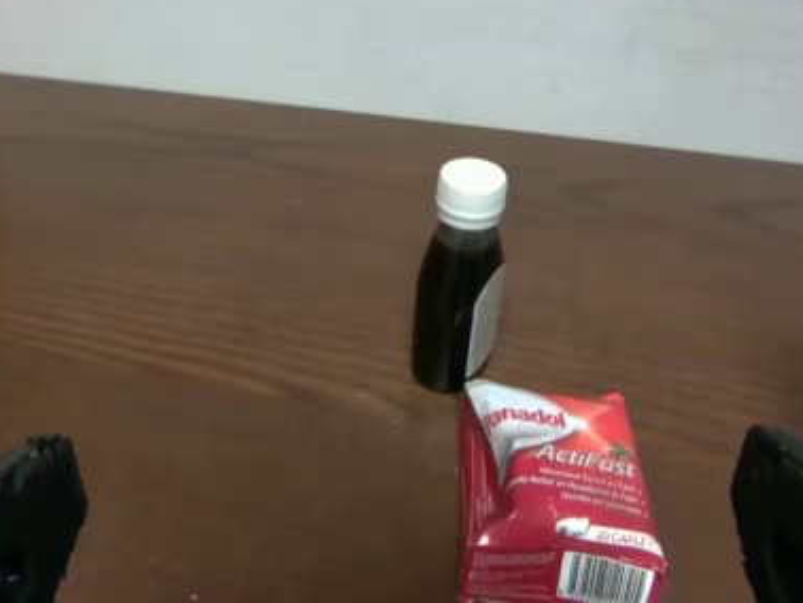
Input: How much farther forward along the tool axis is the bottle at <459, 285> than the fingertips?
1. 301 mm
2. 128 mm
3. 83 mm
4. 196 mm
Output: 4
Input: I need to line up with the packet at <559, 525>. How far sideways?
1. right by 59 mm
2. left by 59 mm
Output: 1
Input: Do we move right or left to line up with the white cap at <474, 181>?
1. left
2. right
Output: 2
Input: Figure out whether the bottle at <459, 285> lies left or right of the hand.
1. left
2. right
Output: 2
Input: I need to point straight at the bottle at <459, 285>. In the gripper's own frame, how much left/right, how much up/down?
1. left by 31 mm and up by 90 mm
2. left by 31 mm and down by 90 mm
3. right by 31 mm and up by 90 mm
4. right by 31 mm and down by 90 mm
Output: 4
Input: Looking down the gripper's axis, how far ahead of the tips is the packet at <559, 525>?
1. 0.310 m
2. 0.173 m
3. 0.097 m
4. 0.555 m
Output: 3
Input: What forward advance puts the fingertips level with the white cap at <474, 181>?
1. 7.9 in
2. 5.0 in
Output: 1
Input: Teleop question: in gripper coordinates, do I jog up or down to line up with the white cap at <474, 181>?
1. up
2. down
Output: 2
